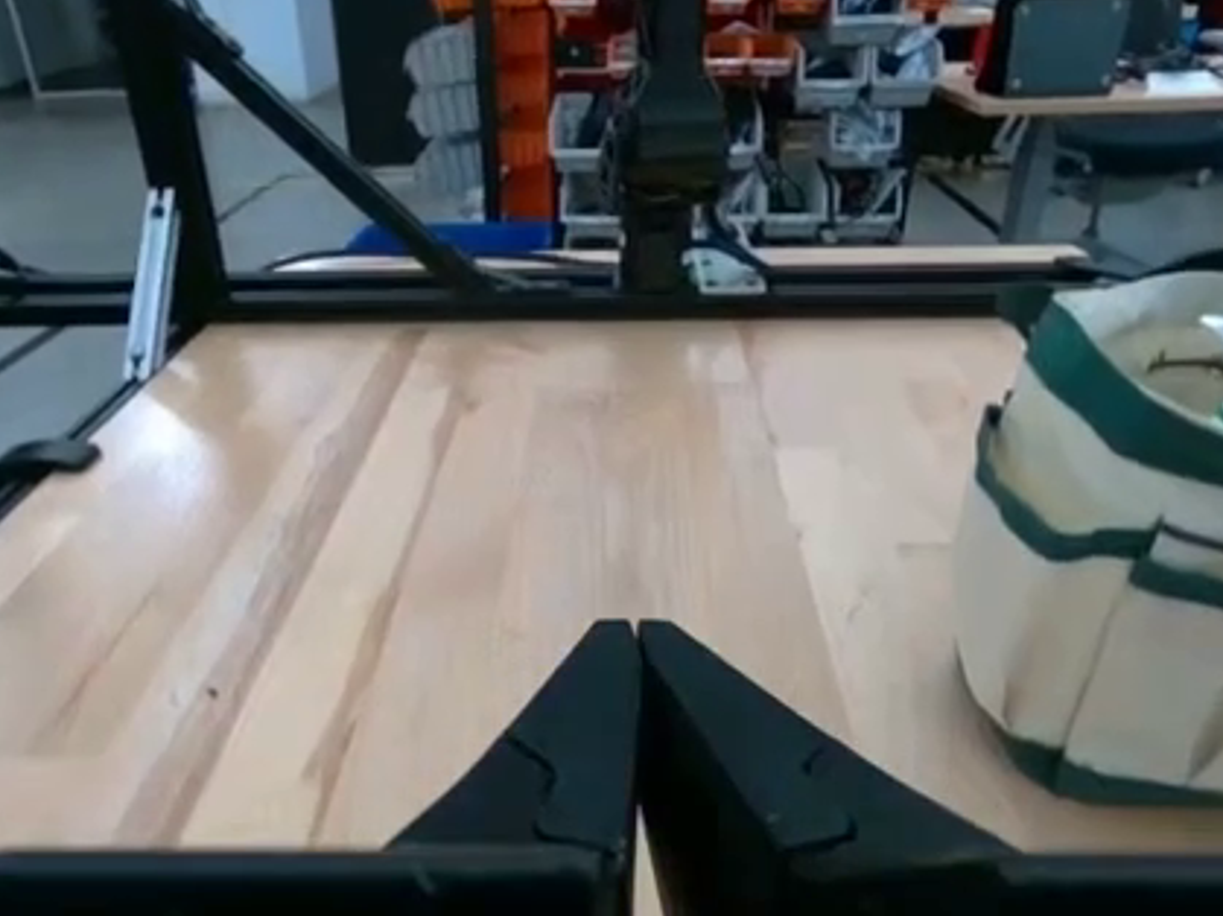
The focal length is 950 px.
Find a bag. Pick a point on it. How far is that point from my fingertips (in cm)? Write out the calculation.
Where the fingertips would meet: pixel (626, 658), depth ≈ 10.9 cm
Bag: pixel (1189, 549), depth ≈ 25.6 cm
Ahead = object depth - fingertip depth = 25.6 - 10.9 = 14.7 cm
Right of the fingertips ≈ 16.9 cm
Down from the fingertips ≈ -0.4 cm
Straight-line distance = √(ahead² + right² + down²) = √(14.7² + 16.9² + (-0.4)²) = 22.4 cm
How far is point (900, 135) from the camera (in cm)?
213.2
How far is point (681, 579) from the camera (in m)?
0.439
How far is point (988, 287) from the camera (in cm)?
71.8
